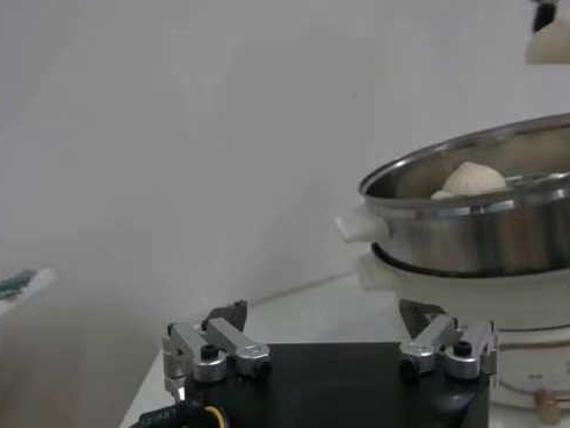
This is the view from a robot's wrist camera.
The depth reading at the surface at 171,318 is 0.745 m.
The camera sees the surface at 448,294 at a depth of 0.337 m.
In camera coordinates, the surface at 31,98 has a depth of 0.636 m.
